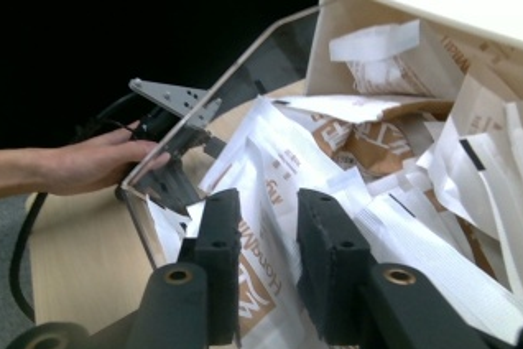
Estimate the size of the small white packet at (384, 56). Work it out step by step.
True size ≈ 4.9 cm
Endpoints: (330, 53), (453, 61)
Apparent size = sqrt((453 - 330)^2 + (61 - 53)^2) = 123 px
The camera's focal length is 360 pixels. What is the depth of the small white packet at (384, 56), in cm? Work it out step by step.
Depth = focal length * true size / apparent size = 360 * 4.9 / 123 = 14.3 cm
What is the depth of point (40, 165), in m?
0.350
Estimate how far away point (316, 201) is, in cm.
9.2
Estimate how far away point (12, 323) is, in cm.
115.4
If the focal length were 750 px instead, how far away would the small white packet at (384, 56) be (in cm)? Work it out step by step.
Depth = focal length * true size / apparent size = 750 * 4.9 / 123 = 29.9 cm
